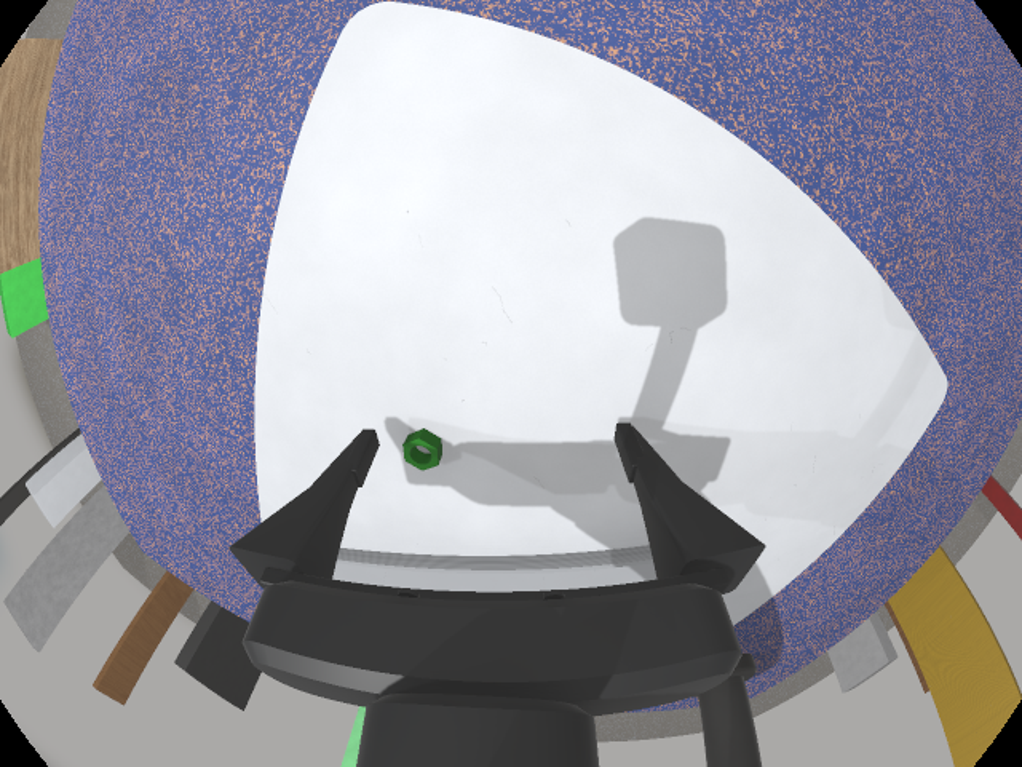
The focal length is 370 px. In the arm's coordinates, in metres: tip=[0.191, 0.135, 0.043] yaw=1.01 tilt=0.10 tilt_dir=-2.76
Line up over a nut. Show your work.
Nut: at (420, 456)
Where the gripper would land: (497, 422)
Offset right in the image ≈ -0.036 m
Offset up in the image ≈ -0.018 m
Image right, in the arm's axes = (cos(yaw), sin(yaw)) = (cos(1.01), sin(1.01)) = (0.532, 0.847)
Image up, in the arm's axes = (-sin(yaw), cos(yaw)) = (-0.847, 0.532)
Move = offset right × image right + offset up × image up = -0.036 × (0.532, 0.847) + (-0.018) × (-0.847, 0.532) = (-0.004, -0.040) m
Target = tip + move = (0.191, 0.135) + (-0.004, -0.040) = (0.187, 0.095) m
Distance to move = √((-0.004)² + (-0.040)²) = 0.040 m
Lined up to begin with (within 0.02 m)? 0.040 ≥ 0.02, so no
